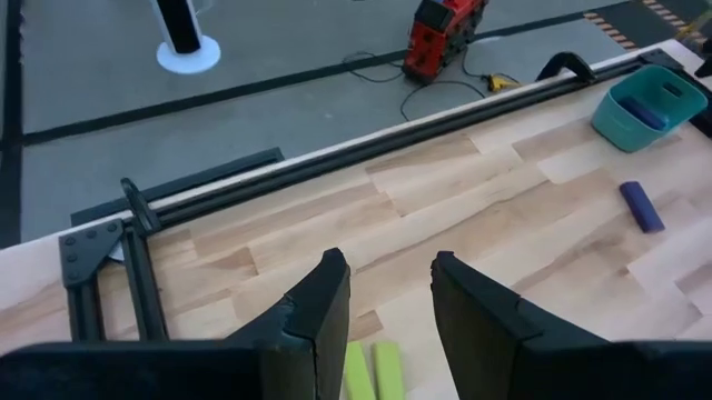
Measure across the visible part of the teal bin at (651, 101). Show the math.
Actual size: about 16.4 cm
Edge pixels: (602, 135), (684, 80)
Apparent size = sqrt((684 - 602)^2 + (135 - 80)^2) = 99 px
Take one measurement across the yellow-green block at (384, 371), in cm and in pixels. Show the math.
Actual size: about 2.7 cm
Edge pixels: (375, 373), (401, 369)
Apparent size = sqrt((401 - 375)^2 + (373 - 369)^2) = 26 px
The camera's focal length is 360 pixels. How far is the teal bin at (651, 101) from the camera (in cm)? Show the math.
Distance from the camera = focal length * actual size / apparent size = 360 * 16.4 / 99 = 59.6 cm
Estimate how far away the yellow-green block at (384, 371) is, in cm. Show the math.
Distance from the camera = focal length * actual size / apparent size = 360 * 2.7 / 26 = 37.4 cm
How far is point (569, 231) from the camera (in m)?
0.475
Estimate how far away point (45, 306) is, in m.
0.356
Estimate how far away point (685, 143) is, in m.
0.584
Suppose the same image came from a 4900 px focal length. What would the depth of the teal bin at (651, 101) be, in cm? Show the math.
Distance from the camera = focal length * actual size / apparent size = 4900 * 16.4 / 99 = 811.7 cm
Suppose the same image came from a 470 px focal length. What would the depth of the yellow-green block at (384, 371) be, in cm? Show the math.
Distance from the camera = focal length * actual size / apparent size = 470 * 2.7 / 26 = 48.8 cm
